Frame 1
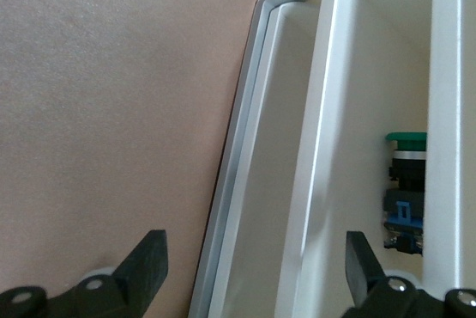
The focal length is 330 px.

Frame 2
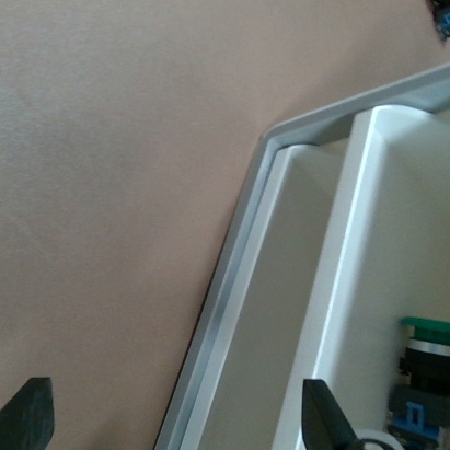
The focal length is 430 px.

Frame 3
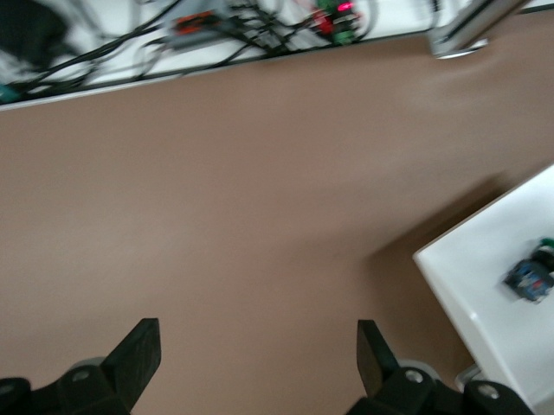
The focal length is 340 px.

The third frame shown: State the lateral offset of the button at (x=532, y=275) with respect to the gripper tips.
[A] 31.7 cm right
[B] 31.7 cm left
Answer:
A
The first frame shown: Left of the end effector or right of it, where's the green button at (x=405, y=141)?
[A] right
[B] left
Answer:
A
